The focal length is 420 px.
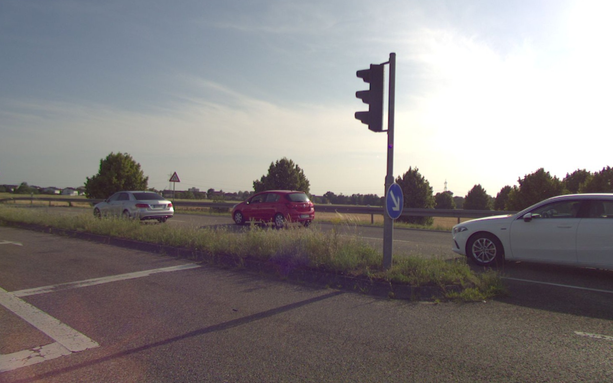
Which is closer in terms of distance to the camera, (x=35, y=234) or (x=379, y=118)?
(x=379, y=118)

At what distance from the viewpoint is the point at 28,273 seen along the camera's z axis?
25.5 ft

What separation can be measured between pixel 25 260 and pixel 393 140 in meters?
8.08

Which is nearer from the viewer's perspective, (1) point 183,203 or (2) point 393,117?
(2) point 393,117

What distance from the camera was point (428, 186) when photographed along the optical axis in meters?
37.3

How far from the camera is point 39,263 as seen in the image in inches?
349

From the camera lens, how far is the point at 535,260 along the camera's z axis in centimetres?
750

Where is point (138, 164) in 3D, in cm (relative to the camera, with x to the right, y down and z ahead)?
(-1734, -271, 4367)

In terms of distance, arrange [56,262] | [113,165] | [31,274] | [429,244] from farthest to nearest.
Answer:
[113,165] > [429,244] > [56,262] > [31,274]

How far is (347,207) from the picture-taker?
778 inches

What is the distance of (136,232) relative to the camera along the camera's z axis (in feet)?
40.8

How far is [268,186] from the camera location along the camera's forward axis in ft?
116

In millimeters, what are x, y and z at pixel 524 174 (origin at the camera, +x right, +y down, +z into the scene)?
(22305, -1680, 41917)

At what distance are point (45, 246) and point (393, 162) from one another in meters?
9.86

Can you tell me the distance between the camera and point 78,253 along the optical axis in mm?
10128

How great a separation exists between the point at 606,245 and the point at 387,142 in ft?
13.0

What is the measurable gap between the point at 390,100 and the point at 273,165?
3076 cm

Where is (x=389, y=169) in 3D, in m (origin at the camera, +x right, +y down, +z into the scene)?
(1.40, -0.35, 6.94)

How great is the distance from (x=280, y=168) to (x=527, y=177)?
2504 cm

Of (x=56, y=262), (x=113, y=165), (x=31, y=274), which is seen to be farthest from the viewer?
(x=113, y=165)

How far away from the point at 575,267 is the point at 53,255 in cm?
1099

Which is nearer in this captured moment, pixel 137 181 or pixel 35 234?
pixel 35 234

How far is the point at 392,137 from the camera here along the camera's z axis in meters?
6.92
